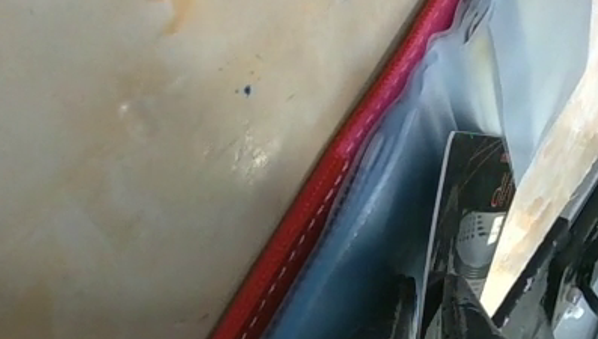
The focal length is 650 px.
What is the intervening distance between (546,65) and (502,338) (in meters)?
0.090

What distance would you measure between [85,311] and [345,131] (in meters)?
0.050

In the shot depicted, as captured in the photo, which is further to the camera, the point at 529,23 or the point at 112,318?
the point at 529,23

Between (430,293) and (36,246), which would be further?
(430,293)

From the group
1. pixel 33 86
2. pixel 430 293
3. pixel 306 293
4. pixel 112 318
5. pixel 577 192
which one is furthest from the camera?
pixel 577 192

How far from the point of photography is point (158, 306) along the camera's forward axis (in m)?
0.094

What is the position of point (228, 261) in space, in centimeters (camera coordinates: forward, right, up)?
(10.3, -1.0, -1.4)

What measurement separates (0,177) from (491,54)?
96 millimetres

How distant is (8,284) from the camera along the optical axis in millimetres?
74

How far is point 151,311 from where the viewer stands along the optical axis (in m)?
0.093

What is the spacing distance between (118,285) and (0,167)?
0.94 inches

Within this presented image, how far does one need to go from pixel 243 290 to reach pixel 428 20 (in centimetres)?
5.7

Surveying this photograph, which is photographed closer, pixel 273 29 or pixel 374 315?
pixel 273 29

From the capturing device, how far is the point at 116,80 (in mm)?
74

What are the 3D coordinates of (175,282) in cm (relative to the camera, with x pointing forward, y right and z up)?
(9.5, -1.7, -1.6)

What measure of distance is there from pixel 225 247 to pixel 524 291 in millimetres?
242

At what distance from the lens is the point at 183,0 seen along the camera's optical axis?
77 millimetres

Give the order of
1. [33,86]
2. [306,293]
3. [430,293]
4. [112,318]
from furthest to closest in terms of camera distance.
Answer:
[430,293] → [306,293] → [112,318] → [33,86]

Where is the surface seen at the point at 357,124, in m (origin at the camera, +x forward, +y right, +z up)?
(0.113, 0.010, 0.008)

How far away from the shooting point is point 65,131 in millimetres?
72

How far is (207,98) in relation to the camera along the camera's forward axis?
0.282 feet

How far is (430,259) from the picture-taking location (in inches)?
5.18

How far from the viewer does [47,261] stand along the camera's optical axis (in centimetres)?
7.6
